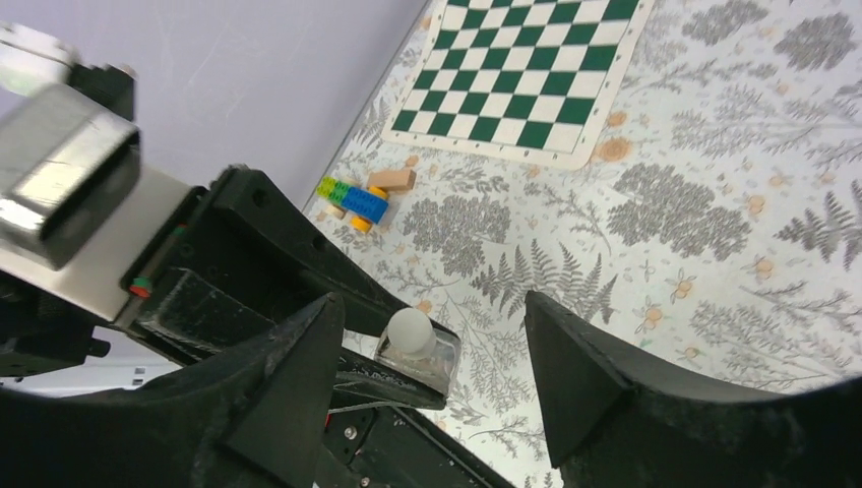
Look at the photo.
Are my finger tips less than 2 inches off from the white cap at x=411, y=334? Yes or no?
Yes
